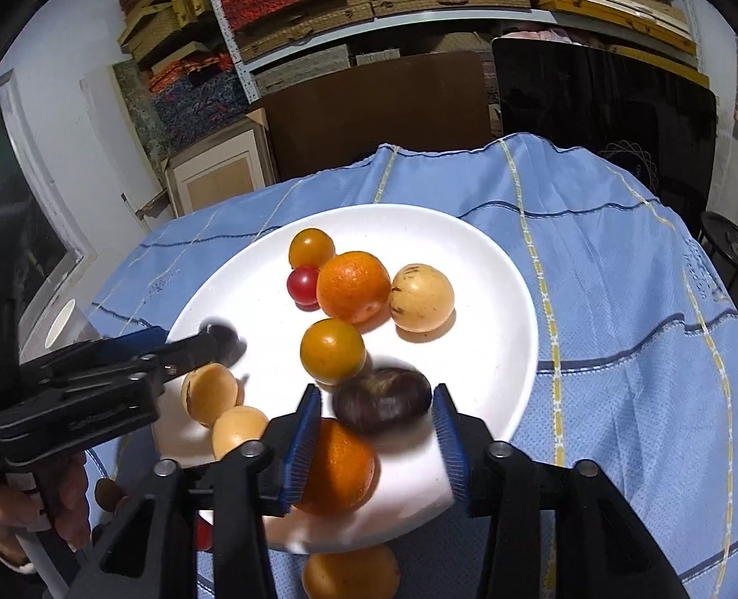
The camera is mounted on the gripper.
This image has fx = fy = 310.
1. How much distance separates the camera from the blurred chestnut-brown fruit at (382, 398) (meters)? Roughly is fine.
Maybe 0.12 metres.
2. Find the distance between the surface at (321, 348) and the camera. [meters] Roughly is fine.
It's 0.16 metres away.
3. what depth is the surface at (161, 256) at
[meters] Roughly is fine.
The camera is 0.43 metres from the surface at (161, 256).
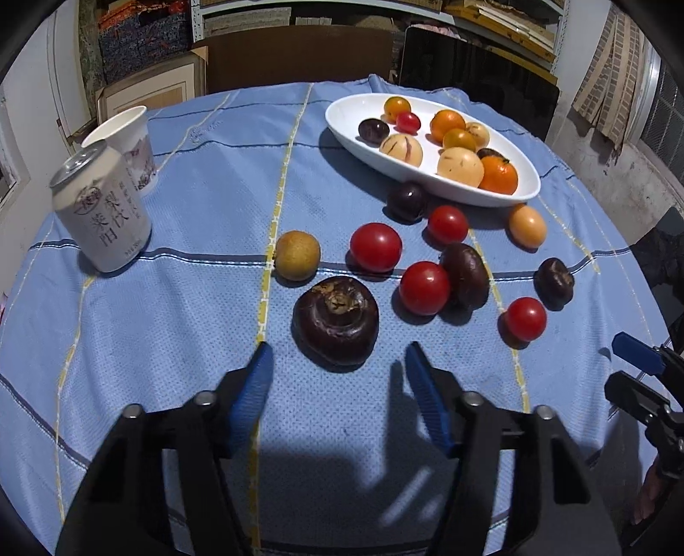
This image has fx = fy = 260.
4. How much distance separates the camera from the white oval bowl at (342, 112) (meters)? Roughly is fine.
Maybe 0.26 metres.
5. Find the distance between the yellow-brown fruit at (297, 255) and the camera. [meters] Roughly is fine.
It's 0.14 metres away.
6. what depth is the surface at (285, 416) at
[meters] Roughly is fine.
The camera is 0.12 metres from the surface at (285, 416).
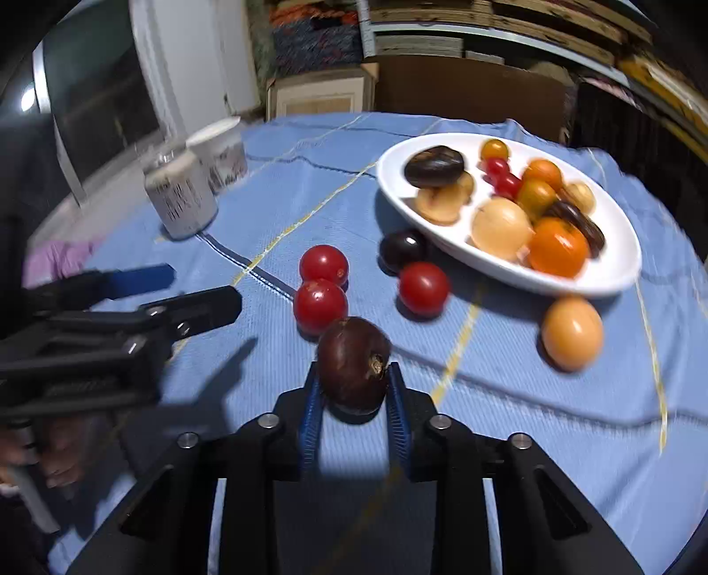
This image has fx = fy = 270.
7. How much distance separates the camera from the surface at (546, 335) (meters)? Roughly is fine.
Maybe 0.13 metres.
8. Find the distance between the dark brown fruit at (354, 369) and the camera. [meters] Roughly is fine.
It's 0.10 metres away.
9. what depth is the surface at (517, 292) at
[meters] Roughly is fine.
The camera is 0.16 metres from the surface at (517, 292).
